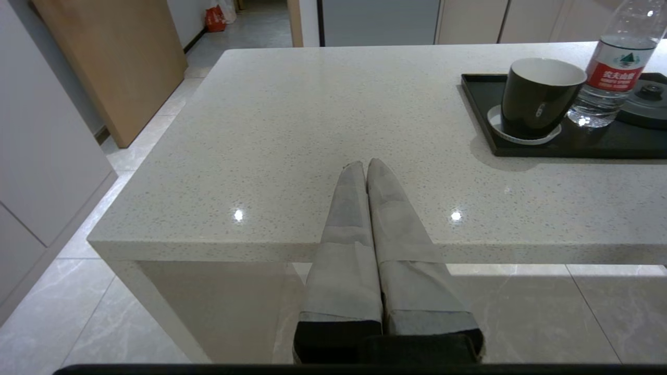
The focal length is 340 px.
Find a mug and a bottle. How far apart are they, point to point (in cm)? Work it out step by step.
Mug: at (545, 79), depth ≈ 45.0 cm
Bottle: at (633, 34), depth ≈ 43.4 cm
Difference across the image ≈ 11.6 cm
Depth difference = 45.0 - 43.4 = 1.6 cm
Total distance = √(difference across the image² + depth difference²) = √(11.6² + 1.6²) = 11.7 cm
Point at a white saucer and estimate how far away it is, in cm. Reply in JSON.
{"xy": [494, 117], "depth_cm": 52.4}
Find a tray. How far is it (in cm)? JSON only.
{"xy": [621, 141], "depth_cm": 48.9}
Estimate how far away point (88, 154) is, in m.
1.47
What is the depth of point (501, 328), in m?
1.08
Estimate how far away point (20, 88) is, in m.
1.17
